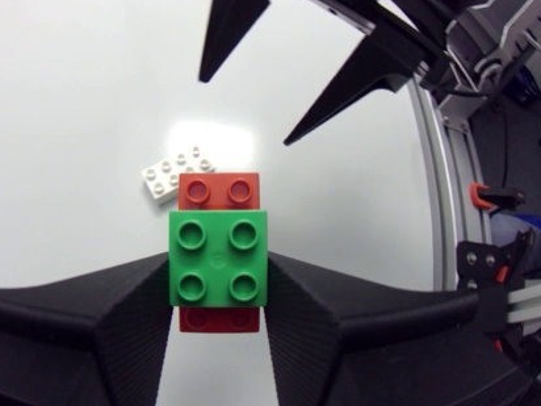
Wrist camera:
farther from camera: pixel (196, 159) or the green brick seen at (218, 256)? Format: JSON
Answer: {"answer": "pixel (196, 159)"}
Checking: how far is the red brick seen at (219, 192) from my camera right now in mm? Format: JSON
Answer: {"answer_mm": 117}
Which one is deeper in the image, pixel (445, 168) or pixel (9, 262)? Format: JSON
Answer: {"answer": "pixel (445, 168)"}
